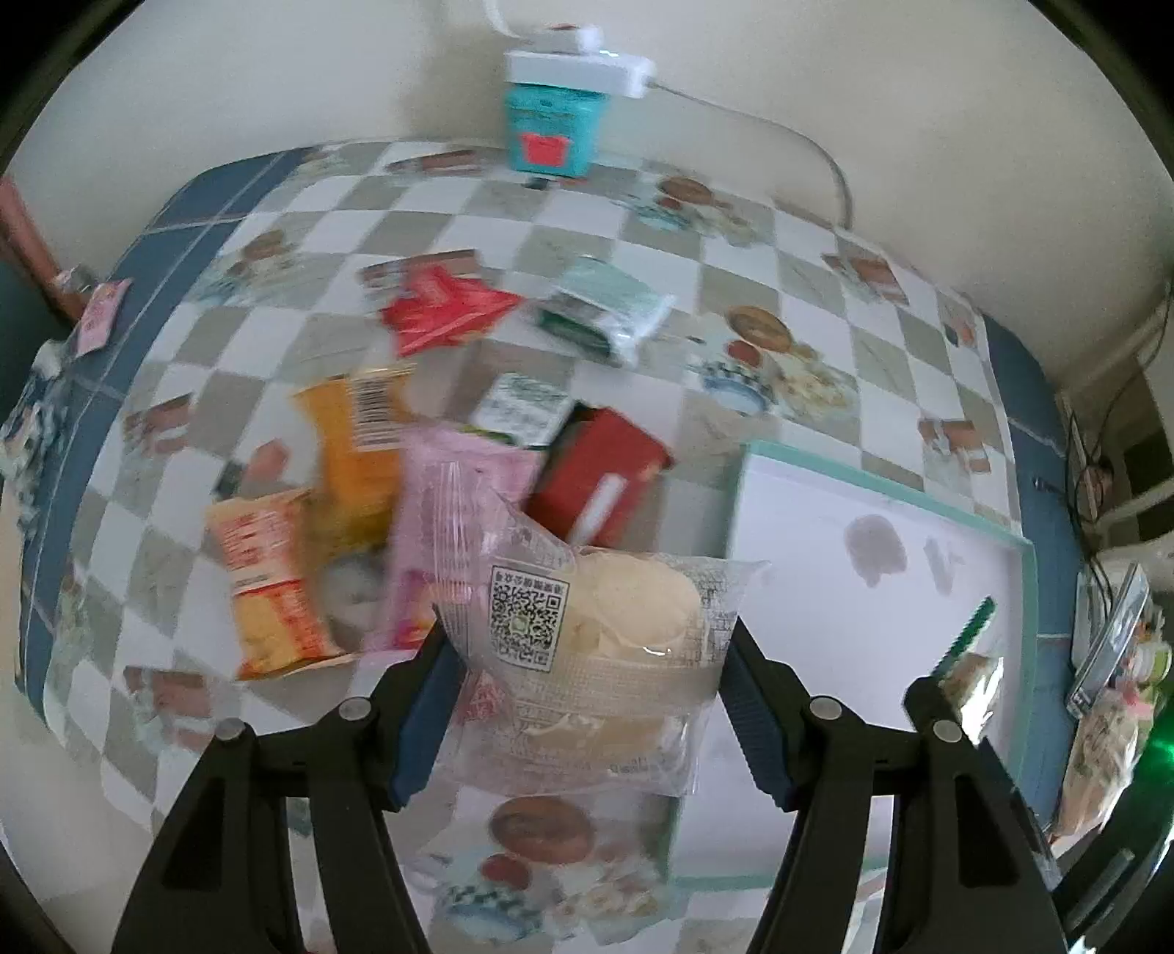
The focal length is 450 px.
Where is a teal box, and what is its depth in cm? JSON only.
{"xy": [552, 120], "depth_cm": 26.8}
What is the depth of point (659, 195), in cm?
33.3
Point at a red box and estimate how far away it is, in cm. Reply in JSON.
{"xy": [588, 492], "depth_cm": 21.1}
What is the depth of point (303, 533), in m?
0.19
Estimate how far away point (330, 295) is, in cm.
26.7
